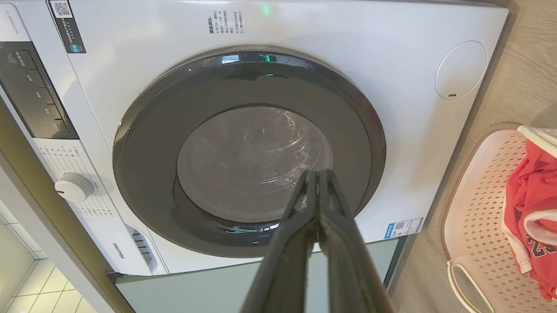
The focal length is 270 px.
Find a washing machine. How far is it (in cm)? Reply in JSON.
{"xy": [189, 91], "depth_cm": 40.1}
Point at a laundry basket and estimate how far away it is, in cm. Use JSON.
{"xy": [475, 243], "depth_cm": 48.2}
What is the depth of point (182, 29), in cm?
39.4
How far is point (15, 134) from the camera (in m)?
0.429
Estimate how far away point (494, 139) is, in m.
0.395
